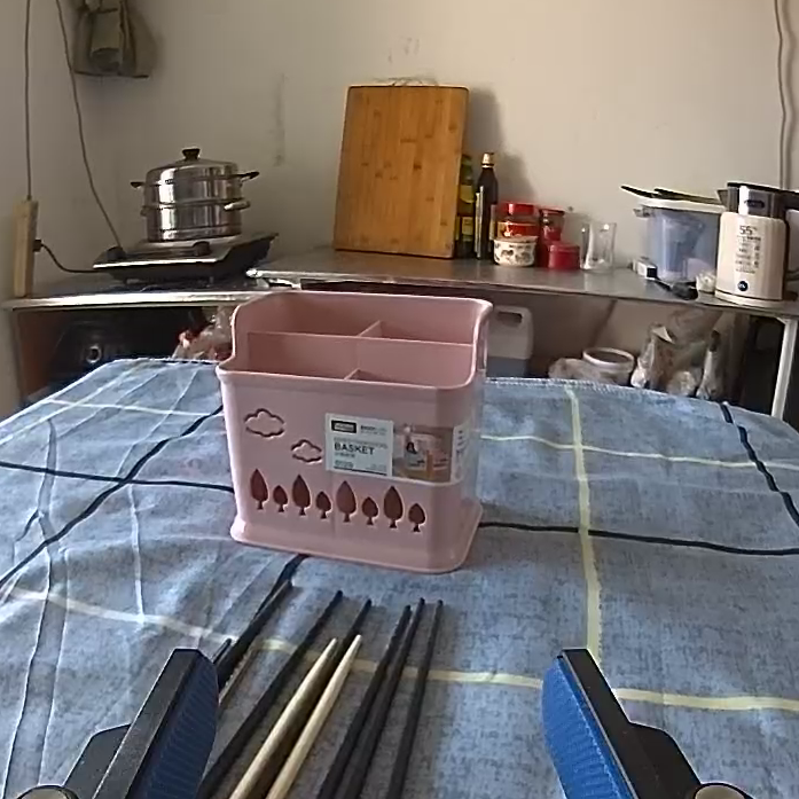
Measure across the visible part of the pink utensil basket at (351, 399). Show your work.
True size ≈ 14.4 cm
Edges: (226, 422), (479, 436)
Apparent size = sqrt((479 - 226)^2 + (436 - 422)^2) = 253 px
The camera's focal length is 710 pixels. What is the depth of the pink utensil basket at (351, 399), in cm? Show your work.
Depth = focal length * true size / apparent size = 710 * 14.4 / 253 = 40.4 cm
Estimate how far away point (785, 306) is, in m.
1.159
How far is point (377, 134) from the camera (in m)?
1.578
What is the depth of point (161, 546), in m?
0.407
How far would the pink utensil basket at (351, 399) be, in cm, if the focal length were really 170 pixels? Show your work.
Depth = focal length * true size / apparent size = 170 * 14.4 / 253 = 9.7 cm
